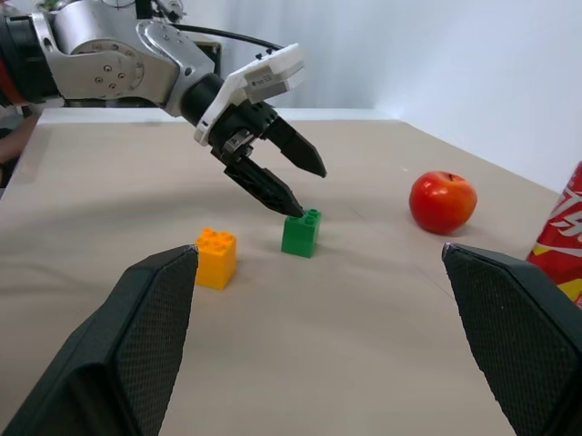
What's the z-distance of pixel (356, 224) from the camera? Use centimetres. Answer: 41.9
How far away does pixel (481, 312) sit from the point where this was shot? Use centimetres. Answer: 8.3
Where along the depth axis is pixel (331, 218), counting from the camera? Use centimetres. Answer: 42.3
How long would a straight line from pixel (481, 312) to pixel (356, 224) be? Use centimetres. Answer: 33.7
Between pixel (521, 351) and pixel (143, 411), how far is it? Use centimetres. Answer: 7.3
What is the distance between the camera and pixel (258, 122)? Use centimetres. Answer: 30.4
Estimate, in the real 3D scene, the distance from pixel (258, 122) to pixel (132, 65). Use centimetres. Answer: 10.5
